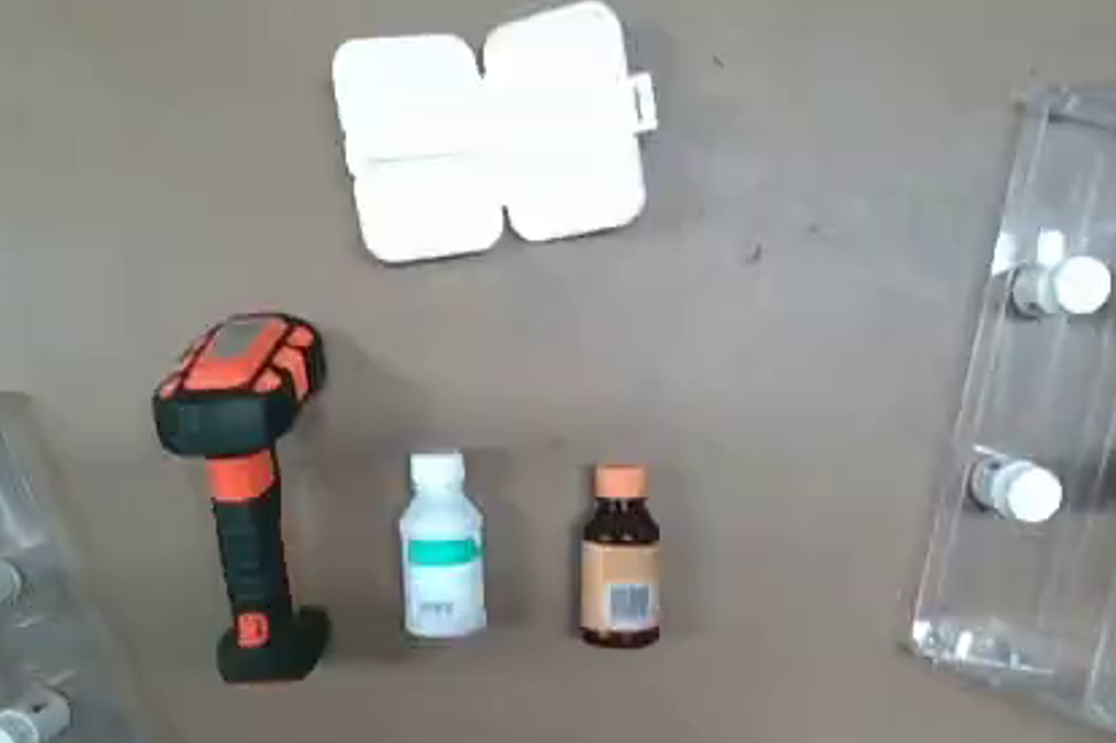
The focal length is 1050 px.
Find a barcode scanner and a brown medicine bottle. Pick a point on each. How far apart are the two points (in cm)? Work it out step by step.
Barcode scanner: pixel (244, 506), depth ≈ 52.0 cm
Brown medicine bottle: pixel (622, 563), depth ≈ 56.0 cm
Gap in the image plane ≈ 19.1 cm
Depth gap = 56.0 - 52.0 = 4.0 cm
Distance = sqrt(gap in the image plane^2 + depth gap^2) = sqrt(19.1^2 + 4.0^2) = 19.5 cm
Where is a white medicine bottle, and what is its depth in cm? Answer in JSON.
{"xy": [441, 549], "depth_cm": 56.0}
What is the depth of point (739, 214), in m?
0.563
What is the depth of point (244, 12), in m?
0.547
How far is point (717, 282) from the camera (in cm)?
57.1
